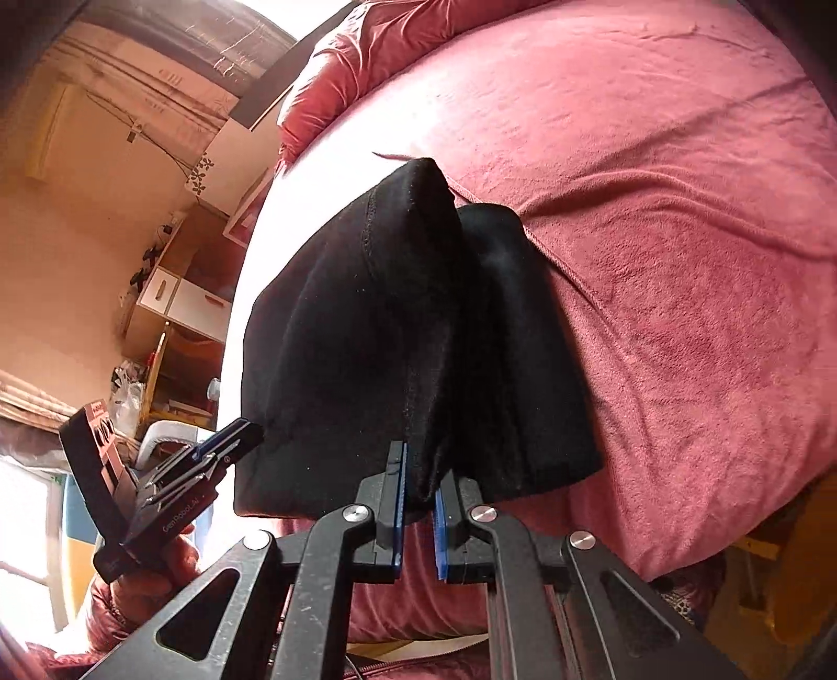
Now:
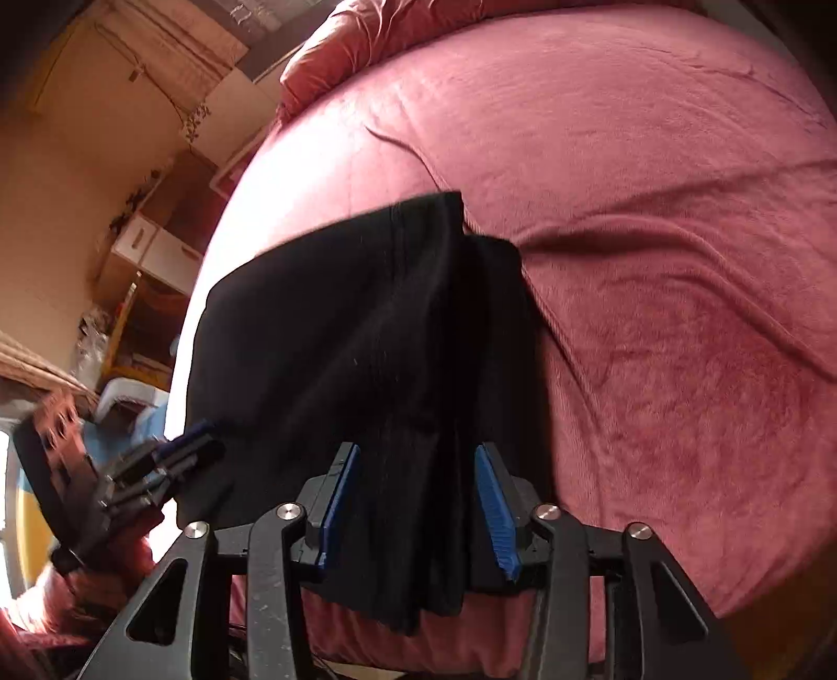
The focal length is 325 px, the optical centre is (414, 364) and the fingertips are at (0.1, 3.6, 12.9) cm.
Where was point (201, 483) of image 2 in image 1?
[247, 464]
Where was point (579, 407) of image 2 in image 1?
[597, 322]
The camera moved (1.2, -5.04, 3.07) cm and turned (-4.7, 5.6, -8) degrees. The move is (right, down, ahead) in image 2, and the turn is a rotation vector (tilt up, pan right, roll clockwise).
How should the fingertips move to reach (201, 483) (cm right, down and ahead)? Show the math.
In image 1: (247, 464)
Lens distortion: too large to triangulate
Depth by eye ~ 20.0 cm
Right of the camera ~ -16.6 cm
Down from the camera ~ 9.2 cm
From the fingertips = (right, down, depth) - fingertips = (-16.6, 9.2, 20.0) - (0.1, 3.6, 12.9) = (-16.7, 5.6, 7.1) cm
Between the fingers? no
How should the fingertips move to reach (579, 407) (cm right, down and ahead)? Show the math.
In image 1: (597, 322)
Lens distortion: too large to triangulate
Depth by eye ~ 15.8 cm
Right of the camera ~ 8.9 cm
Down from the camera ~ 2.3 cm
From the fingertips = (right, down, depth) - fingertips = (8.9, 2.3, 15.8) - (0.1, 3.6, 12.9) = (8.8, -1.3, 2.9) cm
Between the fingers? no
